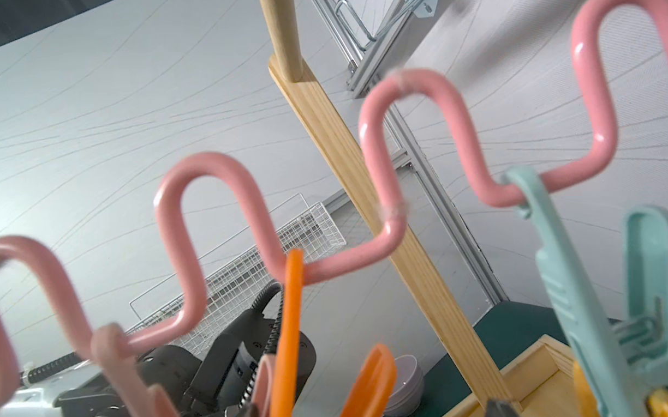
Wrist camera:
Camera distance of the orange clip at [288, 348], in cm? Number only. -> 9.3
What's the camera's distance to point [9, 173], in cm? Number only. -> 67.7
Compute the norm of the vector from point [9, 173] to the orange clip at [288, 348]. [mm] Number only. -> 796
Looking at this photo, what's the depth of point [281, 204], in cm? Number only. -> 77.2
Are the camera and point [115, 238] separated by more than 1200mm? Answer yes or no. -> No.
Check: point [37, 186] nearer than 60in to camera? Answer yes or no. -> Yes.
